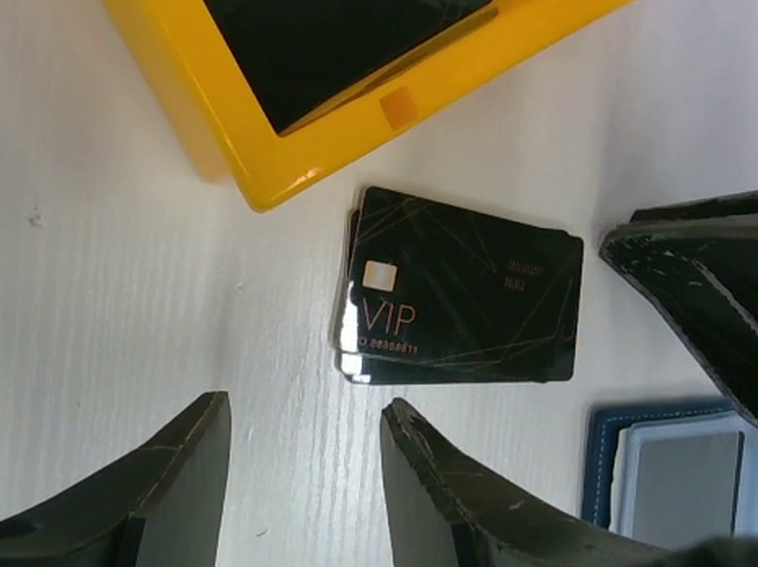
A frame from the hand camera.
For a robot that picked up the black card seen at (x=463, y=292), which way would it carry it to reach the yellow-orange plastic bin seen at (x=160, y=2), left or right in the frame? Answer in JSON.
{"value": "left"}
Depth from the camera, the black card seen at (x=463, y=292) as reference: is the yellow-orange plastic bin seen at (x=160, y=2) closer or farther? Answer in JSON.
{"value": "closer"}
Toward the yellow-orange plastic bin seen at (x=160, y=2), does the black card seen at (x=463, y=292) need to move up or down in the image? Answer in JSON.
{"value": "up"}
